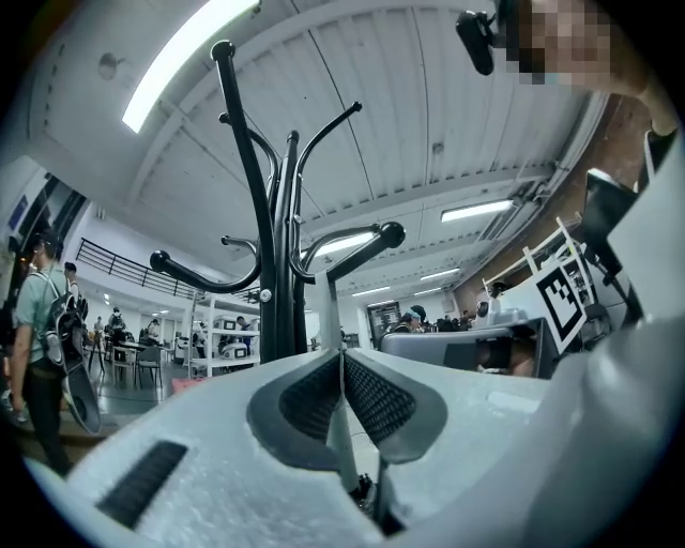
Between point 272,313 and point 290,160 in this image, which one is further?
point 290,160

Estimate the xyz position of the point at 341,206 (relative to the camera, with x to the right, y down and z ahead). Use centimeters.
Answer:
(-1.1, -88.0, 207.5)

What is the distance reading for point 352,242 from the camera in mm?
2246

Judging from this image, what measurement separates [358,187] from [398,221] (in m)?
0.979

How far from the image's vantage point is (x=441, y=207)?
219.5cm

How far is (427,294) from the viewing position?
4.064m

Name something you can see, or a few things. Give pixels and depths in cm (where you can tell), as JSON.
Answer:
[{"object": "coat rack", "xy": [280, 268], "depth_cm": 16.1}, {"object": "umbrella", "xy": [335, 428]}]

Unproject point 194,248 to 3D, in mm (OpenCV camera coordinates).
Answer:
(-2686, -411, 2301)

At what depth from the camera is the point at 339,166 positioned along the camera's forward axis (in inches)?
59.85

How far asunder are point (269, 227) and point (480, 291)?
5.073m

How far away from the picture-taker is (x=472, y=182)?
1638 millimetres

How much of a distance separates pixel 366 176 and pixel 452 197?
1.387 meters

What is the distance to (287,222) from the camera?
0.628 feet

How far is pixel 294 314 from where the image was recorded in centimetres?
15.9

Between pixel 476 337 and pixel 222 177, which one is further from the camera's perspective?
pixel 222 177

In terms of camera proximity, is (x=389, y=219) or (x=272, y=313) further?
(x=389, y=219)

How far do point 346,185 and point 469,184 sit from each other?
64.40 inches

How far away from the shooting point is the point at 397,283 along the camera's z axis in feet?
12.752
